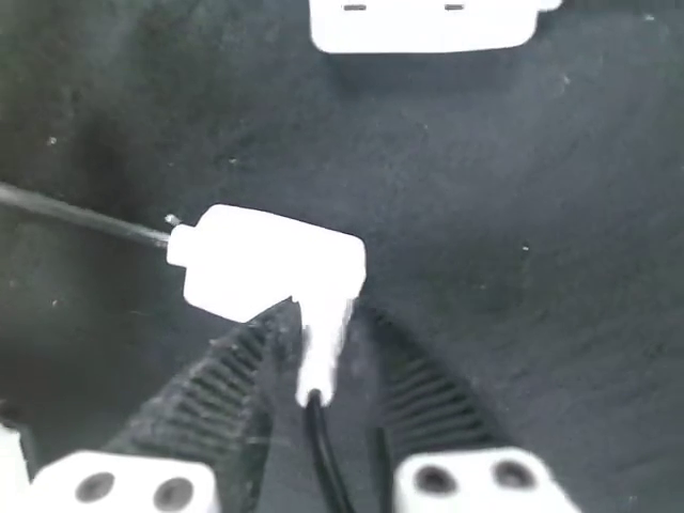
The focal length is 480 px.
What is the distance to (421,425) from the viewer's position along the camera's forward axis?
0.086m

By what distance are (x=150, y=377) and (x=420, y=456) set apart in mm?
131

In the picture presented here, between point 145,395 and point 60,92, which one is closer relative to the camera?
point 60,92

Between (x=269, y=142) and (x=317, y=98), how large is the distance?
0.019 m

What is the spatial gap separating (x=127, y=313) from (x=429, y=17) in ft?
0.435

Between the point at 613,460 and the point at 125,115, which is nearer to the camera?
the point at 125,115

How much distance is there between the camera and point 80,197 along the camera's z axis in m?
0.151

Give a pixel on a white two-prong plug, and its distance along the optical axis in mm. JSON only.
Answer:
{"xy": [268, 268], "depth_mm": 140}

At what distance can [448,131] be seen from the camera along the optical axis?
13.6cm

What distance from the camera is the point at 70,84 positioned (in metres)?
0.137

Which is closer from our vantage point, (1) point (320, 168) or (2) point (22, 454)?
(1) point (320, 168)

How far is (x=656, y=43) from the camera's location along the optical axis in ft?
0.407

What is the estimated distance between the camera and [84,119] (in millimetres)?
140

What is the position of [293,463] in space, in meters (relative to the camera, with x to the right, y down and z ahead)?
(-0.017, 0.085, 0.194)

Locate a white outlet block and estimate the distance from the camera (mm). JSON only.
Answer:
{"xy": [422, 24], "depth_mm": 109}

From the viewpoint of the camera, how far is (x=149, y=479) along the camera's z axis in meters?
0.071

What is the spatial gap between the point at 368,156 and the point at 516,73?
0.147 feet

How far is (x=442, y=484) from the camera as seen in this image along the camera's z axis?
7.4 cm

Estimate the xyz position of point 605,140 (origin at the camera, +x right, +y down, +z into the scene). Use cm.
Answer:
(7.5, -3.0, 13.5)
